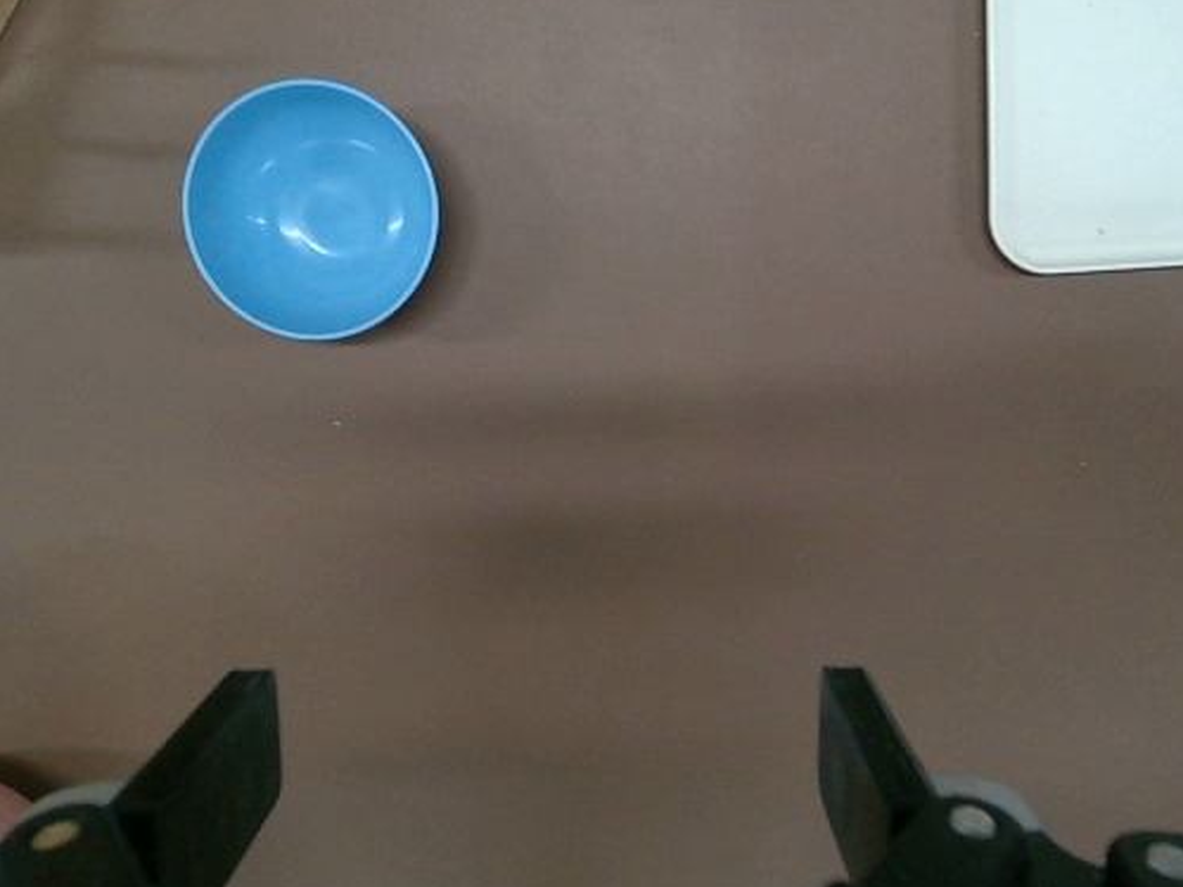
depth of the blue bowl
around 51.4cm
Planning a pinch grasp on the blue bowl: how wide is it?
around 13.6cm
